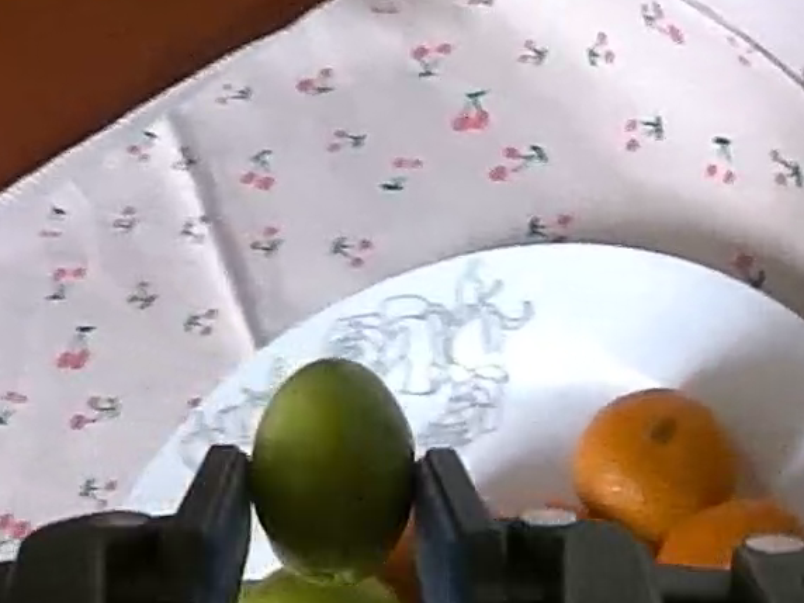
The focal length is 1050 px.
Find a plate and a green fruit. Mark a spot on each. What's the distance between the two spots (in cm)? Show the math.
Plate: at (499, 350), depth: about 26.7 cm
Green fruit: at (336, 451), depth: about 13.1 cm
Difference across the image: about 4.4 cm
Depth difference = 26.7 - 13.1 = 13.6 cm
Total distance = sqrt(difference across the image^2 + depth difference^2) = sqrt(4.4^2 + 13.6^2) = 14.3 cm
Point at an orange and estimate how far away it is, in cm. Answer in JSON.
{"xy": [657, 458], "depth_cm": 20.2}
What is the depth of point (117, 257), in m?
0.38
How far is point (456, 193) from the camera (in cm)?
32.3
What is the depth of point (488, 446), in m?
0.26
